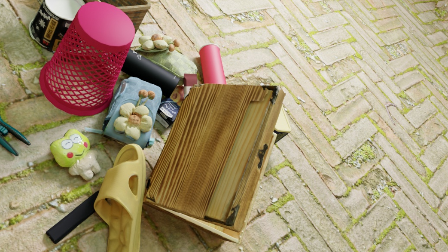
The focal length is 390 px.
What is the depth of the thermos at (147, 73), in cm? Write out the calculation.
Edges: (125, 59), (174, 88)
Actual size across the line of sight ≈ 15.0 cm
Size in the image = √((174 - 125)² + (88 - 59)²) = 57 px
Distance = focal length · actual size / size in the image = 390 · 15.0 / 57 = 102.6 cm
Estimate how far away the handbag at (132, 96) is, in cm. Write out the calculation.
Edges: (143, 81), (125, 143)
Actual size across the line of sight ≈ 15.6 cm
Size in the image = √((143 - 125)² + (143 - 81)²) = 65 px
Distance = focal length · actual size / size in the image = 390 · 15.6 / 65 = 93.6 cm
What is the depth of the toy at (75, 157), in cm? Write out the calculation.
Edges: (59, 138), (91, 179)
Actual size across the line of sight ≈ 11.2 cm
Size in the image = √((91 - 59)² + (179 - 138)²) = 52 px
Distance = focal length · actual size / size in the image = 390 · 11.2 / 52 = 84.0 cm
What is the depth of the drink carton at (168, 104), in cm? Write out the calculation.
Edges: (182, 85), (165, 127)
Actual size across the line of sight ≈ 12.5 cm
Size in the image = √((182 - 165)² + (127 - 85)²) = 45 px
Distance = focal length · actual size / size in the image = 390 · 12.5 / 45 = 108.3 cm
